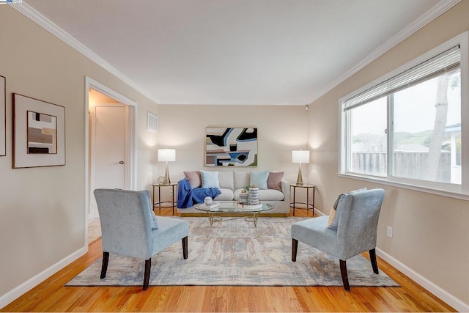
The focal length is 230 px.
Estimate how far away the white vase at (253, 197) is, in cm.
345.2
